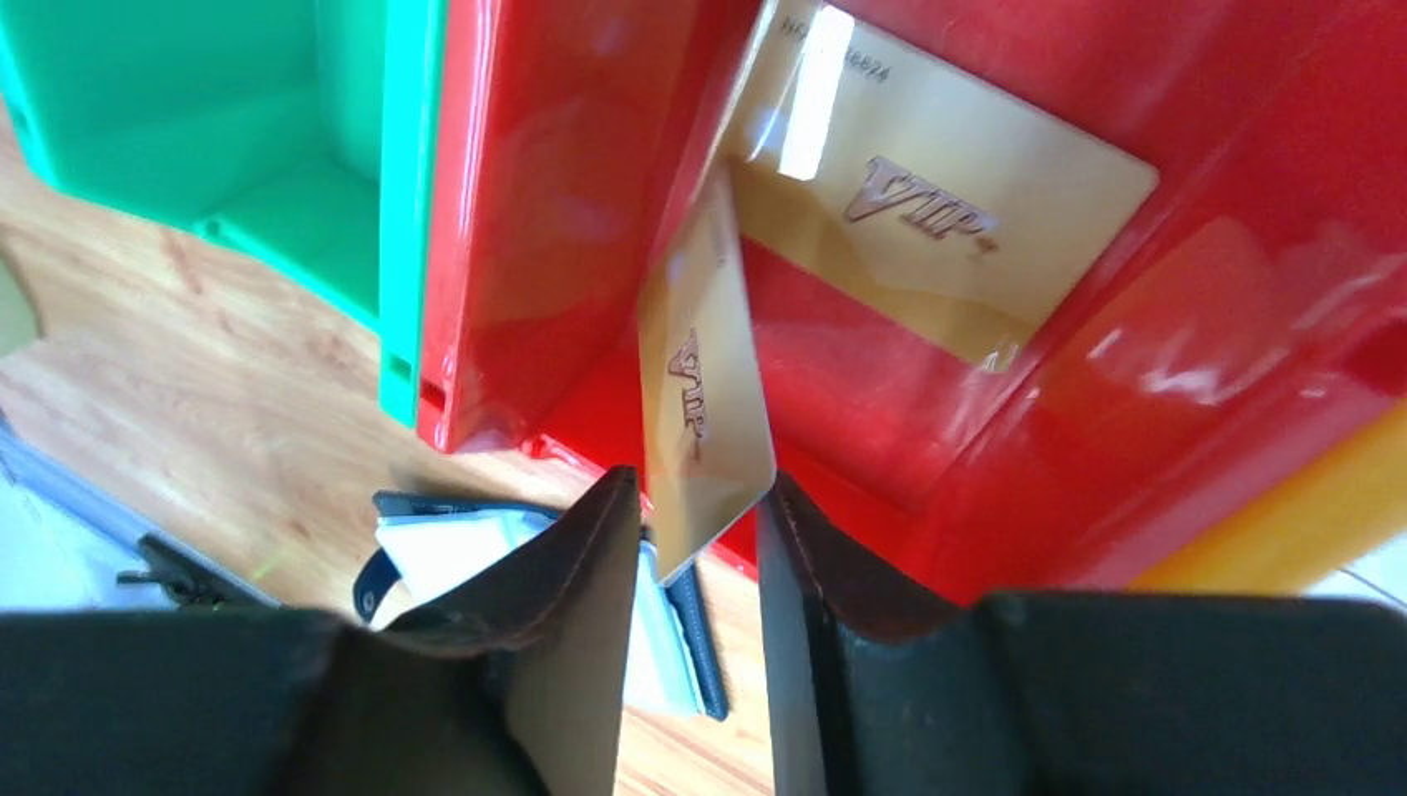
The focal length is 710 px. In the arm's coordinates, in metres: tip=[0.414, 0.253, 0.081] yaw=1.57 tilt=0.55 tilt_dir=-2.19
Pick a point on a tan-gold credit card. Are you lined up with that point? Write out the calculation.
Tan-gold credit card: at (710, 460)
Spot straight below the gripper: (667, 480)
Error right in the image: about 0.011 m
Error up in the image: about 0.012 m
Image right, in the arm's axes = (cos(yaw), sin(yaw)) = (cos(1.57), sin(1.57)) = (0.001, 1.000)
Image up, in the arm's axes = (-sin(yaw), cos(yaw)) = (-1.000, 0.001)
Move = error right * image right + error up * image up = 0.011 * (0.001, 1.000) + 0.012 * (-1.000, 0.001) = (-0.012, 0.011) m
Target = tip + move = (0.414, 0.253) + (-0.012, 0.011) = (0.402, 0.264) m
Length of the move = sqrt((-0.012)^2 + 0.011^2) = 0.016 m
Lined up (within 0.02 m)? 0.016 < 0.02, so yes
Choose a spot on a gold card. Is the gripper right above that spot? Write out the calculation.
Gold card: at (925, 189)
Spot straight below the gripper: (667, 480)
Error right in the image: about 0.033 m
Error up in the image: about 0.050 m
Image right, in the arm's axes = (cos(yaw), sin(yaw)) = (cos(1.57), sin(1.57)) = (0.001, 1.000)
Image up, in the arm's axes = (-sin(yaw), cos(yaw)) = (-1.000, 0.001)
Move = error right * image right + error up * image up = 0.033 * (0.001, 1.000) + 0.050 * (-1.000, 0.001) = (-0.050, 0.033) m
Target = tip + move = (0.414, 0.253) + (-0.050, 0.033) = (0.364, 0.286) m
Length of the move = sqrt((-0.050)^2 + 0.033^2) = 0.060 m
Lined up (within 0.02 m)? 0.060 >= 0.02, so no
